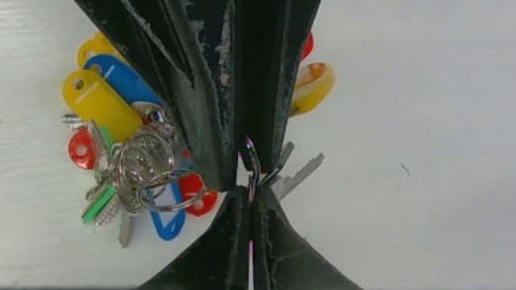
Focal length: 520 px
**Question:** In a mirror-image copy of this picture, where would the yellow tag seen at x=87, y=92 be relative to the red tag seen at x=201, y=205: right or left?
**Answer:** Right.

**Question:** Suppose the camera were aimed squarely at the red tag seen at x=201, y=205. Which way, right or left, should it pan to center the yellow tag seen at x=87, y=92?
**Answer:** Left.

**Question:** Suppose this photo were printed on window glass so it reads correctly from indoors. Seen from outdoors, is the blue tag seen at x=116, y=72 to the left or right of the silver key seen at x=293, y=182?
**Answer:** Right.

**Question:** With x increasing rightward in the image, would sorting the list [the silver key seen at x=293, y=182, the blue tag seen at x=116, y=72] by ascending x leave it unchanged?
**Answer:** No.

